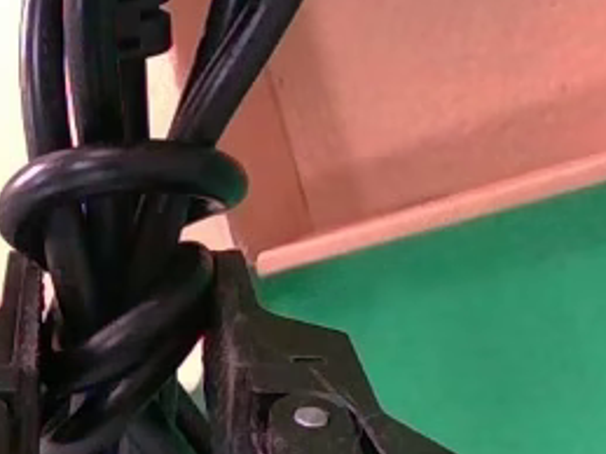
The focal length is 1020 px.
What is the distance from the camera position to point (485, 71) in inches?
14.88

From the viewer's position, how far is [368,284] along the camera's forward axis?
405 mm

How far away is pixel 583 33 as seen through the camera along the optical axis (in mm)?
366

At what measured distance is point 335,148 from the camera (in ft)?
1.32

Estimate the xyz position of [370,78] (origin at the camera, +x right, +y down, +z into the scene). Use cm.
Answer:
(2.2, -5.4, 39.3)

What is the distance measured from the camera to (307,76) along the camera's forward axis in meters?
0.40

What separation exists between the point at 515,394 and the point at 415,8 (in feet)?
0.47

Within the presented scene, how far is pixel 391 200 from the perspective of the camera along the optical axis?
397mm

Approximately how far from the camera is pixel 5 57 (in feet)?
1.48

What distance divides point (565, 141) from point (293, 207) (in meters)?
0.10

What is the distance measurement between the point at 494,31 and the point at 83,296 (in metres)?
0.26

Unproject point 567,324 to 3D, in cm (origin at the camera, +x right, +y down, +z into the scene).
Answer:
(8.8, 3.4, 38.1)

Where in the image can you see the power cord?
[127, 153]

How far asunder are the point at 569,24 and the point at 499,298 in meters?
0.10

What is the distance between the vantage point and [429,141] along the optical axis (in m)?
0.39
